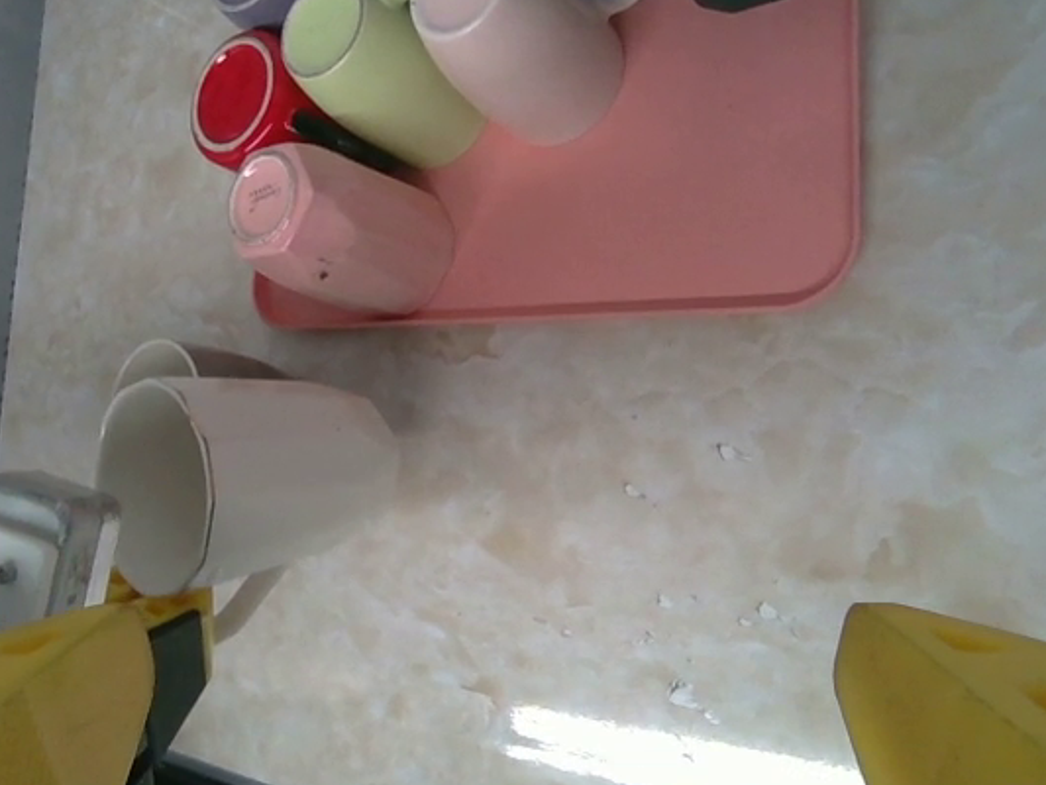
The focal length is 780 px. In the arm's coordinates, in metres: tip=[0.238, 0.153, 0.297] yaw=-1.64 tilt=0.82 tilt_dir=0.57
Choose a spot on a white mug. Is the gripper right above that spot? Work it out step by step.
White mug: at (256, 479)
Where the gripper would land: (844, 530)
Error right in the image ≈ -0.182 m
Error up in the image ≈ 0.021 m
Image right, in the arm's axes = (cos(yaw), sin(yaw)) = (cos(-1.64), sin(-1.64)) = (-0.069, -0.998)
Image up, in the arm's axes = (-sin(yaw), cos(yaw)) = (0.998, -0.069)
Move = error right * image right + error up * image up = -0.182 * (-0.069, -0.998) + 0.021 * (0.998, -0.069) = (0.034, 0.180) m
New position = tip + move = (0.238, 0.153) + (0.034, 0.180) = (0.272, 0.333) m
Length of the move = sqrt(0.034^2 + 0.180^2) = 0.183 m
Lined up (within 0.02 m)? 0.183 >= 0.02, so no
